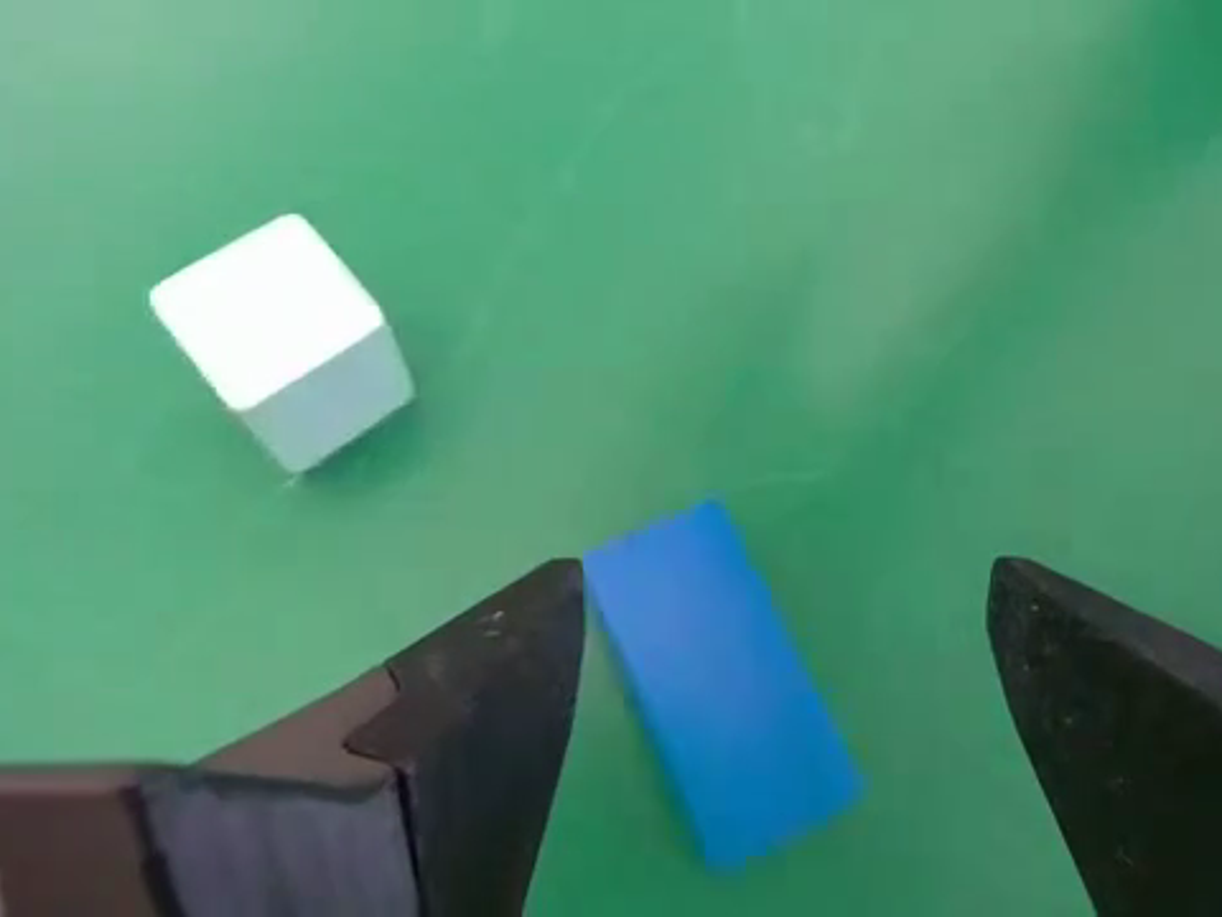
(1) Okay, and how long is the small blue rectangular block in metres?
Solution: 0.060
(2) Looking at the small blue rectangular block, how wide is it in metres?
Solution: 0.031
(3) What's the distance to the pale mint cube from the camera position in metres?
Solution: 0.136
(4) the depth at the small blue rectangular block in metres?
Solution: 0.147
